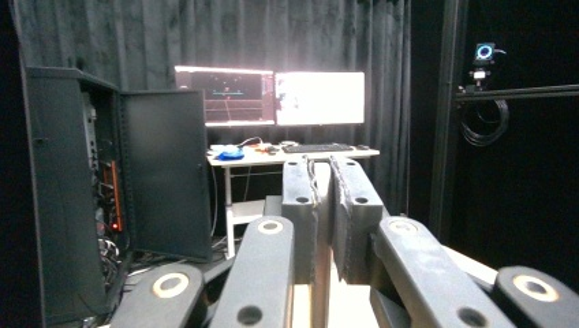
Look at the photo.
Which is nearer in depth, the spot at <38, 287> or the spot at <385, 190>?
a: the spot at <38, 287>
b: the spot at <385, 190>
a
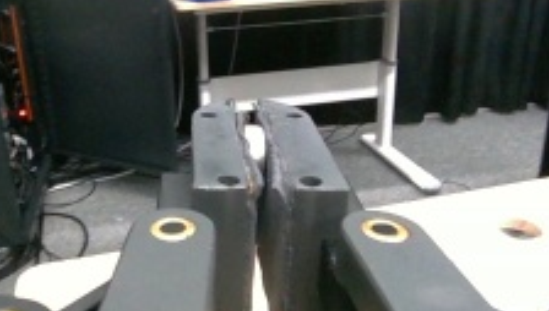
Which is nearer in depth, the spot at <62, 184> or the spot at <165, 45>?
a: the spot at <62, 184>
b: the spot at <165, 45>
b
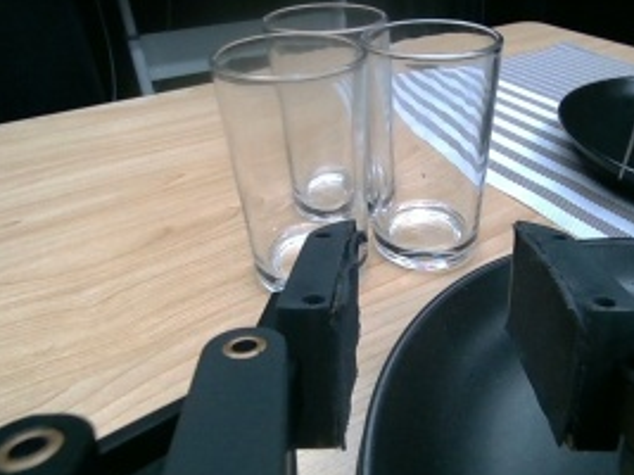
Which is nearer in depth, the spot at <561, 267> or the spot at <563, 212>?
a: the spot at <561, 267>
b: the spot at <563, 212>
a
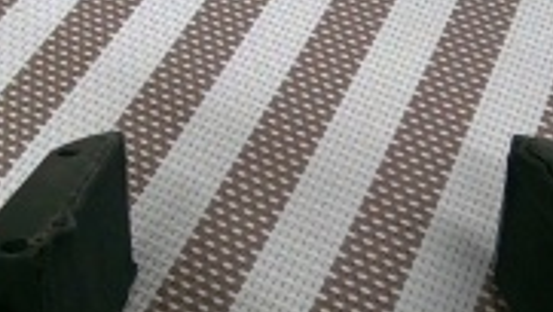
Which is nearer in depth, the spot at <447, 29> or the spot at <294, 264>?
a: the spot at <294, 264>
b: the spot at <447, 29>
a
